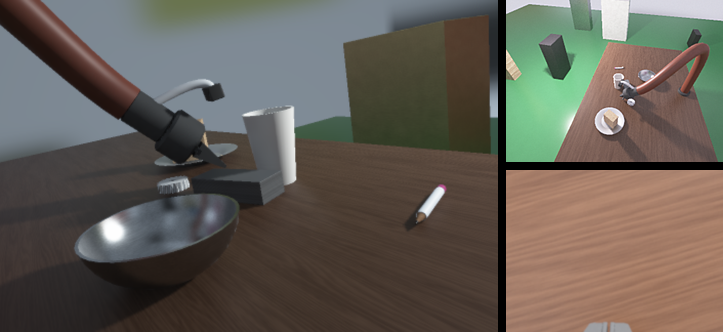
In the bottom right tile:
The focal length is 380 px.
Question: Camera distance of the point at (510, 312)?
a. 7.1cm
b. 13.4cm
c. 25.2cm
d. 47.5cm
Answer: b. 13.4cm

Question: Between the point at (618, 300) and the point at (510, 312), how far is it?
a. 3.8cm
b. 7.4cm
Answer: a. 3.8cm

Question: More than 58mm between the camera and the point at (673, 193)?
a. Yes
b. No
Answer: a. Yes

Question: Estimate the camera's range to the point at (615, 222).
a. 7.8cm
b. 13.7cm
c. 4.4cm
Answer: b. 13.7cm

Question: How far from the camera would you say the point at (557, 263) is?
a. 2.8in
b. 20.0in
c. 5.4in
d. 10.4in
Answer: c. 5.4in

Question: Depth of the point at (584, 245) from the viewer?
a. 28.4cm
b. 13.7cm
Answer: b. 13.7cm

